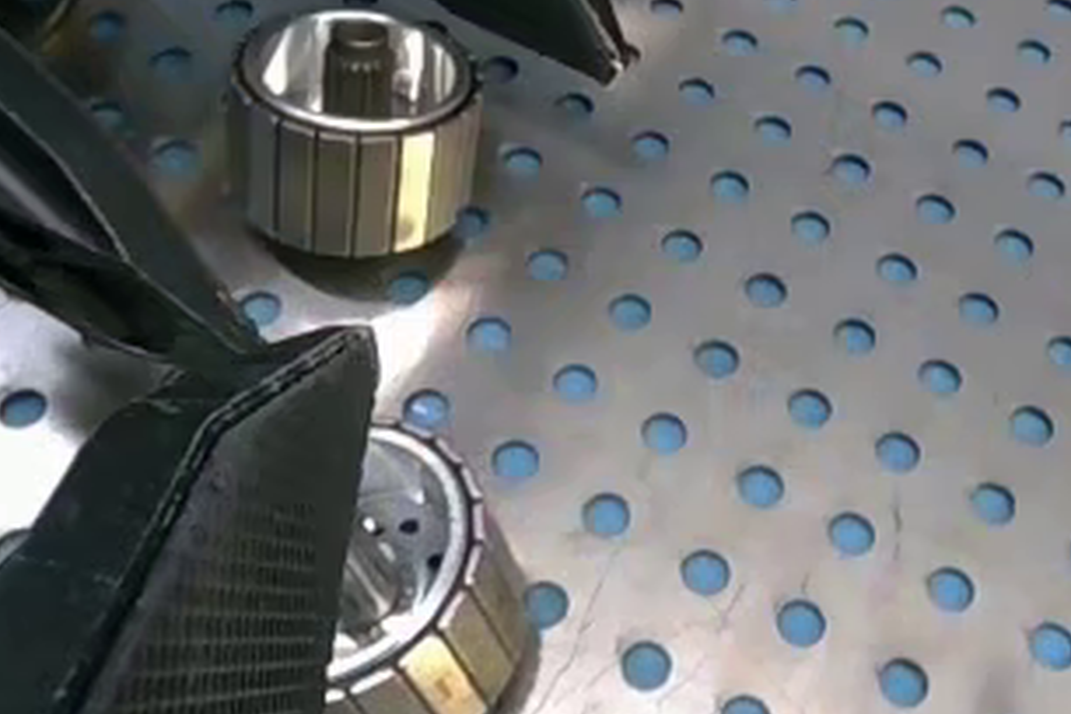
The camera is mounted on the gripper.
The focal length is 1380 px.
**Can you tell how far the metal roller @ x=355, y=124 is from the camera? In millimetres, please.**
about 190 millimetres

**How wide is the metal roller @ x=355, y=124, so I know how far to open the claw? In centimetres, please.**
about 3.6 centimetres

